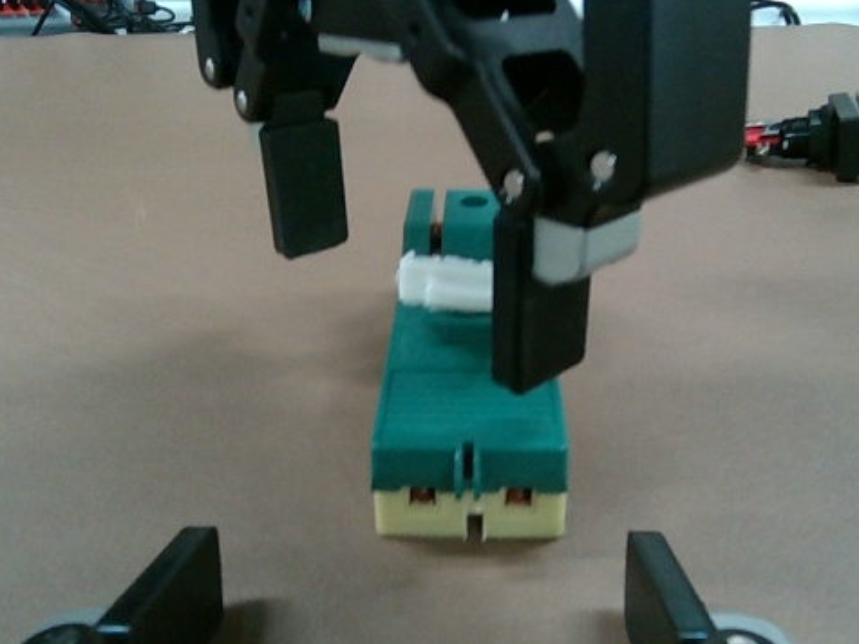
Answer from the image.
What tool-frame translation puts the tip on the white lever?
0.5 centimeters to the right / 6.7 centimeters up / 1.3 centimeters forward.
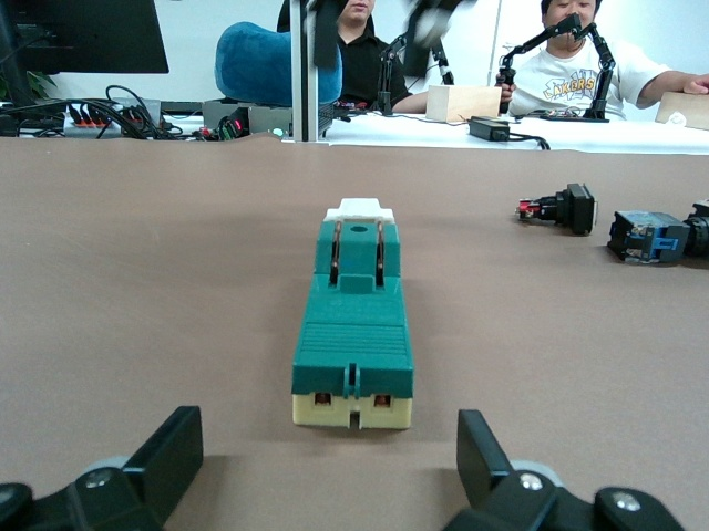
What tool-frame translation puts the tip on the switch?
0.9 centimeters to the right / 3.8 centimeters up / 0.6 centimeters forward.
